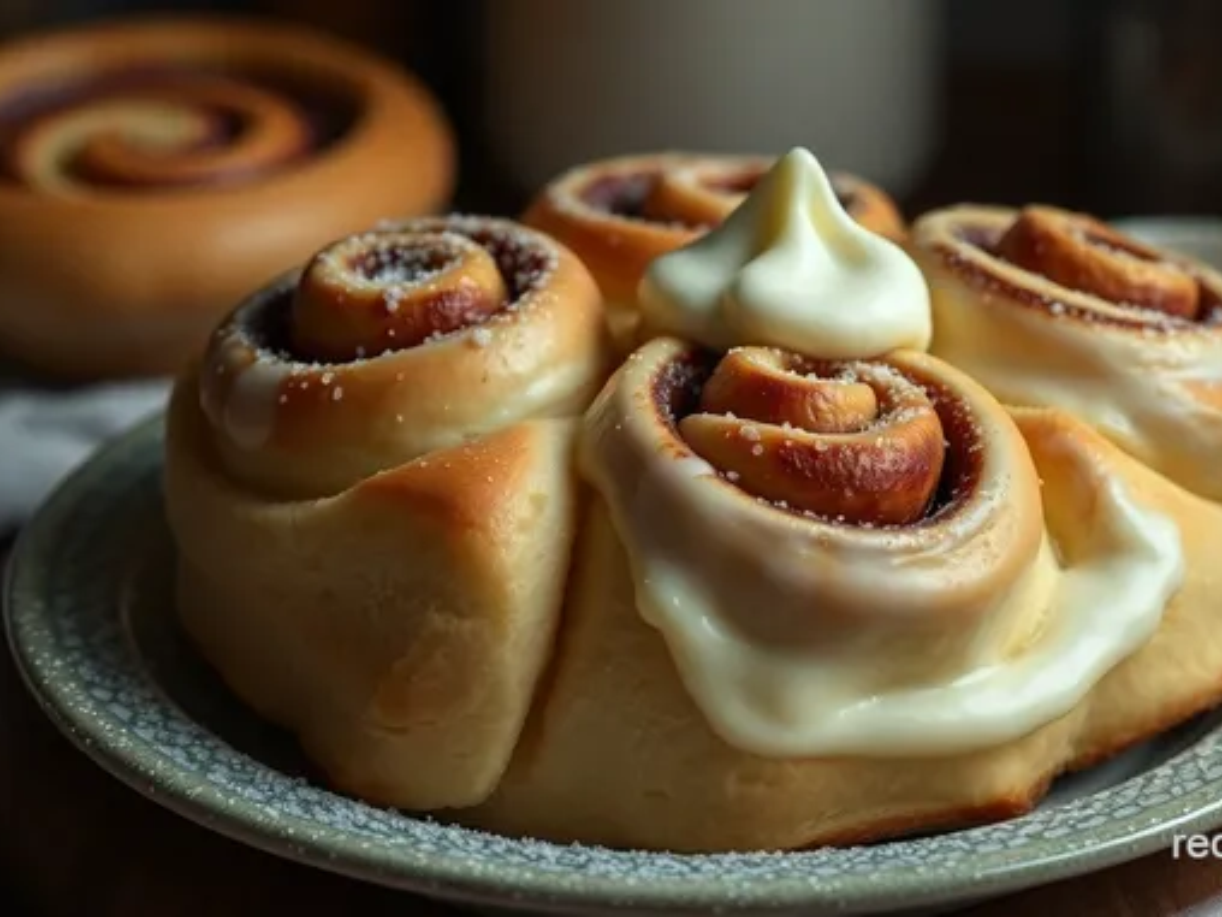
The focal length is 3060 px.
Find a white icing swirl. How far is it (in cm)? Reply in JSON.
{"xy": [790, 277], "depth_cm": 49.2}
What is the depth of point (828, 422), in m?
0.47
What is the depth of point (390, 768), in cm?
47.4
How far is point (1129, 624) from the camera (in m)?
0.48
